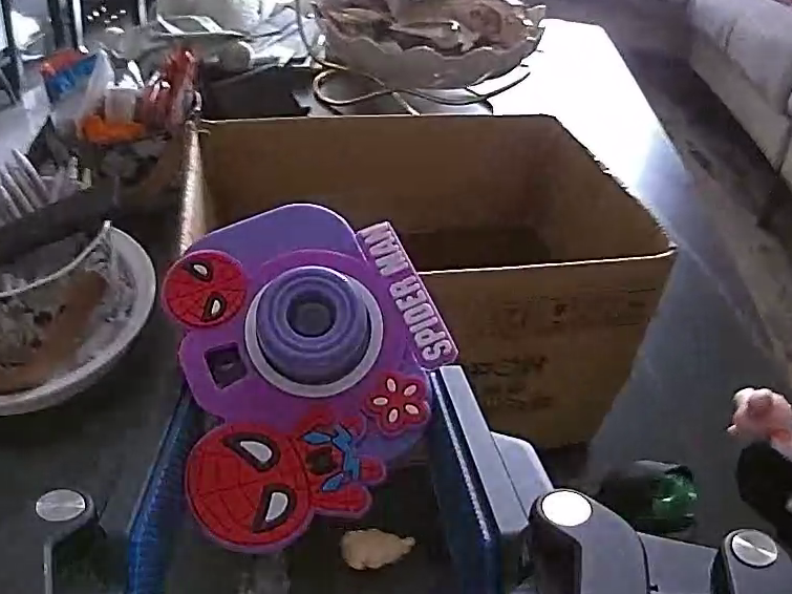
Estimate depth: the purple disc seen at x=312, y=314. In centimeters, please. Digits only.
11.2
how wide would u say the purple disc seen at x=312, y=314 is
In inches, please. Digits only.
0.8
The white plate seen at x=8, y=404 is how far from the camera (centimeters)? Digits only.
36.1
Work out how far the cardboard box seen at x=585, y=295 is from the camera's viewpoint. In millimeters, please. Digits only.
280
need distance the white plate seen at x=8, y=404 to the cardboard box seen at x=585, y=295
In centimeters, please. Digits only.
33.5
